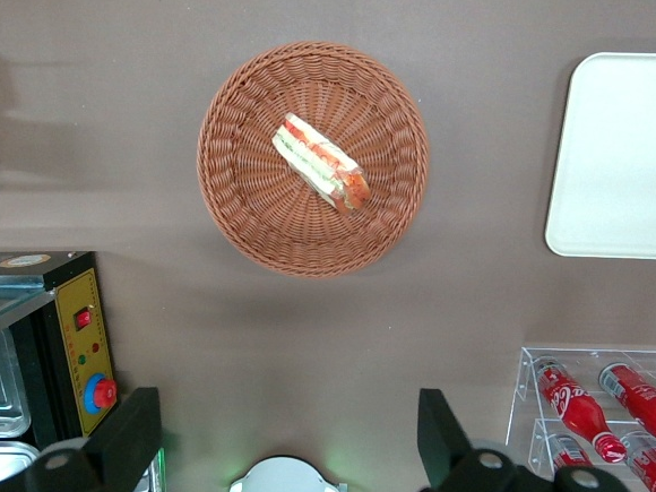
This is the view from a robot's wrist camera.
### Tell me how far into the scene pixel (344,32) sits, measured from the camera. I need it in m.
The camera is 0.563 m from pixel (344,32).

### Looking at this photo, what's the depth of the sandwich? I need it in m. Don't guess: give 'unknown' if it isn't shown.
Roughly 0.503 m.

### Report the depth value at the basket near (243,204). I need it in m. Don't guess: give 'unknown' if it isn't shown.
Roughly 0.609 m from the viewpoint.

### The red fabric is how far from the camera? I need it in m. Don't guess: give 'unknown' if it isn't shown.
unknown

